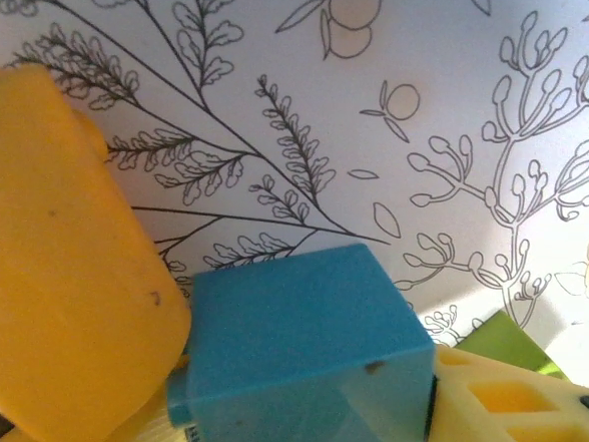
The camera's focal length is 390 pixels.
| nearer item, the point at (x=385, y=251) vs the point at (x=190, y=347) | point at (x=190, y=347) |
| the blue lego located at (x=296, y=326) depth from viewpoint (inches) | 2.6 |
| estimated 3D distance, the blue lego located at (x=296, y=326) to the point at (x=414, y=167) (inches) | 1.6 |
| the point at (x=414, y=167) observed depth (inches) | 3.2 |
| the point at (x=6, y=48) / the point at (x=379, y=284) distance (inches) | 2.8 |
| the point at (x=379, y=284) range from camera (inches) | 2.9 |
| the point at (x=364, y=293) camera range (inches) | 2.8 |
